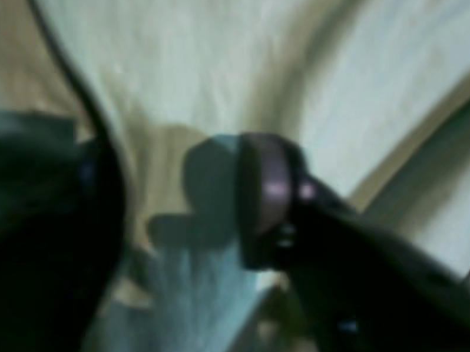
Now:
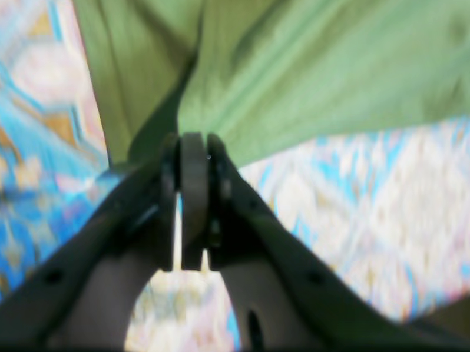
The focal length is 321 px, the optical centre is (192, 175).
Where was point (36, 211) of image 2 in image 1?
out of view
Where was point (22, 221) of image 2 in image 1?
out of view
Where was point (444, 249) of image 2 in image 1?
out of view
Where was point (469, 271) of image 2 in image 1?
out of view
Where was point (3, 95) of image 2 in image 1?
out of view
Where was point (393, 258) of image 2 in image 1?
out of view
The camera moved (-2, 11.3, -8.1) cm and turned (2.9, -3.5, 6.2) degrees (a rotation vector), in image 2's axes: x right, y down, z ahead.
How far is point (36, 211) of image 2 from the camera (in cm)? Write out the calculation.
In image 1: out of view, so can't triangulate
Depth by eye ≈ 18.1 cm
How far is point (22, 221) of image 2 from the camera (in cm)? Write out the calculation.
In image 1: out of view, so can't triangulate
Depth by eye ≈ 17.9 cm
